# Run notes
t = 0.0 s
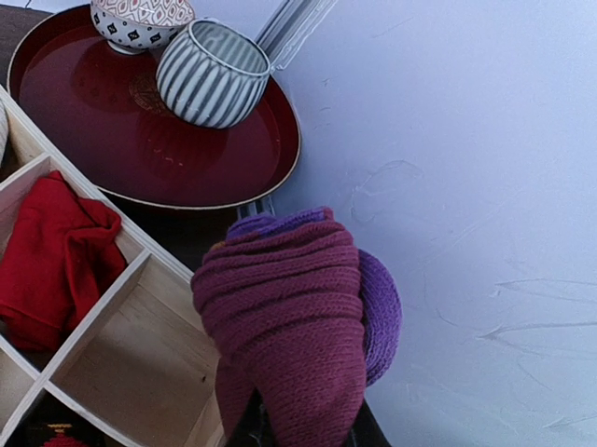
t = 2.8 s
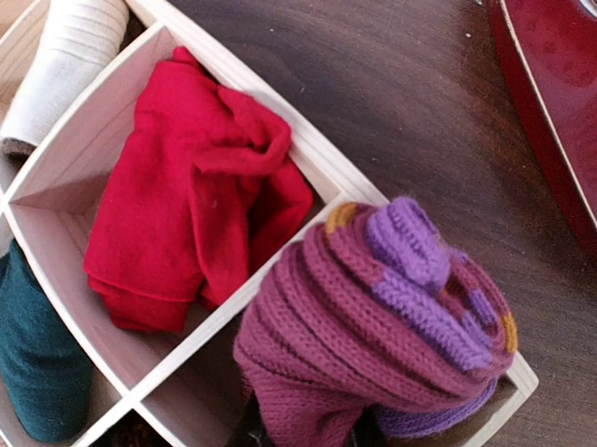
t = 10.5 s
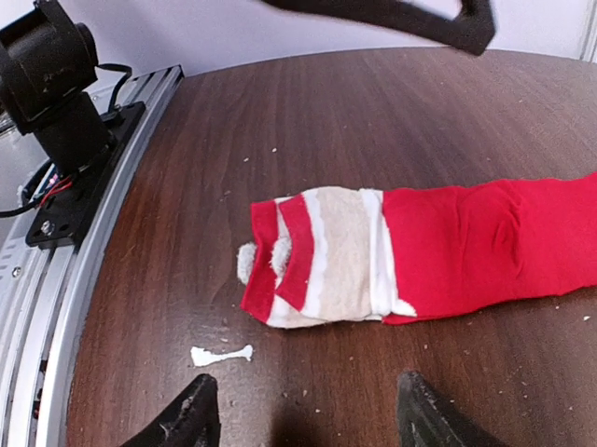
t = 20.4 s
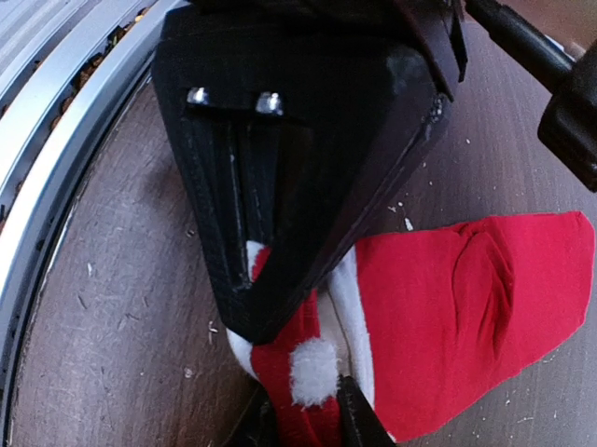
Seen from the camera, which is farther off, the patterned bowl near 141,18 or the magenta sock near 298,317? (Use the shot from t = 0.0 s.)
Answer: The patterned bowl, by depth.
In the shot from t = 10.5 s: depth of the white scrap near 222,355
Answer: That's 13.9 centimeters.
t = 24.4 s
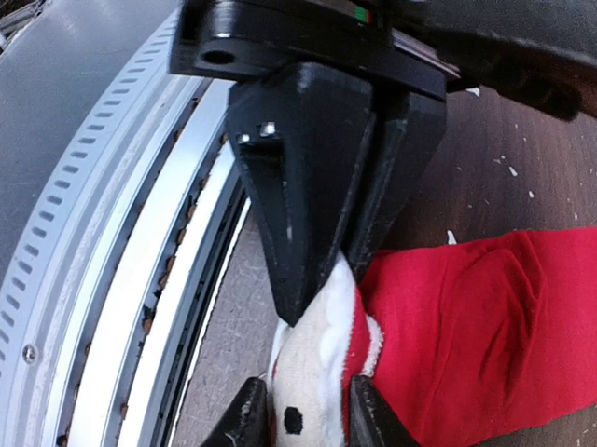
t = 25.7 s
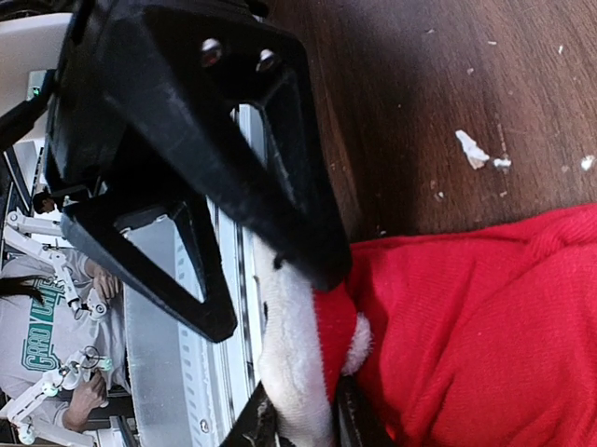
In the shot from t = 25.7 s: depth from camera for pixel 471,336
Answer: 6.1 centimeters or so.
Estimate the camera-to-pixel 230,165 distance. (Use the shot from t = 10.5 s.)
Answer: Around 23.0 centimeters.
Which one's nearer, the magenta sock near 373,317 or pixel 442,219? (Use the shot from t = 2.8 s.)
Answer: That would be the magenta sock near 373,317.
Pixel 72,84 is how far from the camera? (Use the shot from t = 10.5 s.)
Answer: Looks like 18.1 centimeters.
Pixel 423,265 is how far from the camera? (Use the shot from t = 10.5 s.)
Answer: 14.2 centimeters or so.
